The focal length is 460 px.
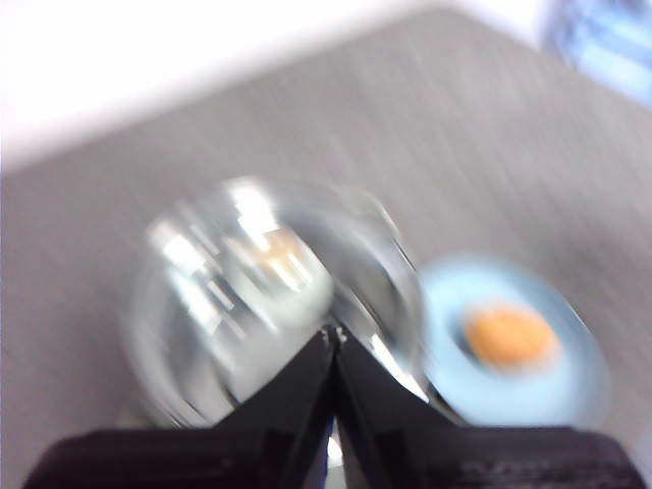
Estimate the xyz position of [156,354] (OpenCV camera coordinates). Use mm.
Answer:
(-138, 85, 363)

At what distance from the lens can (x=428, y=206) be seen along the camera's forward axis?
26.96 inches

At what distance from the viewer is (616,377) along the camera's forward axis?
51.0 cm

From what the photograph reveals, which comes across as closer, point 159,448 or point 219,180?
point 159,448

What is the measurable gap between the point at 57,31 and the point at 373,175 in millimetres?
480

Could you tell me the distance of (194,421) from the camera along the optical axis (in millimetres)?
325

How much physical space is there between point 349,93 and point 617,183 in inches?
18.90

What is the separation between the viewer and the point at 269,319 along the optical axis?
1.183ft

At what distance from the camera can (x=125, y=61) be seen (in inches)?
28.21

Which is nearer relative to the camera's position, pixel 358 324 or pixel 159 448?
pixel 159 448

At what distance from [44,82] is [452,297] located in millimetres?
632

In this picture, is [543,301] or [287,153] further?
[287,153]

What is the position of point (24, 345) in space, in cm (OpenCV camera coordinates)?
(-33.8, 11.1, 50.9)

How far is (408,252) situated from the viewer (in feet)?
2.046

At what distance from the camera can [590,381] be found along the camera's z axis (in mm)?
493

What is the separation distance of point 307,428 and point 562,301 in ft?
1.774

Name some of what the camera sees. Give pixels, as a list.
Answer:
- glass lid (266, 305)

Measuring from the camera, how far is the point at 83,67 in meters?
0.677
